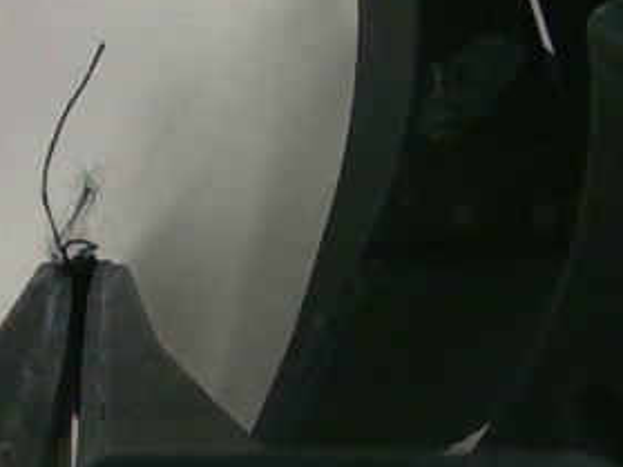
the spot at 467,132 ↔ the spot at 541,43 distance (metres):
0.014
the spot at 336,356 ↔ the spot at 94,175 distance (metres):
0.083
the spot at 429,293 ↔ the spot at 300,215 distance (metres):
0.065
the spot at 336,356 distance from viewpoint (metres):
0.148
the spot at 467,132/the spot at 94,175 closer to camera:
spot at 467,132
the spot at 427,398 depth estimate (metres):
0.158
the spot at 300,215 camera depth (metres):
0.207
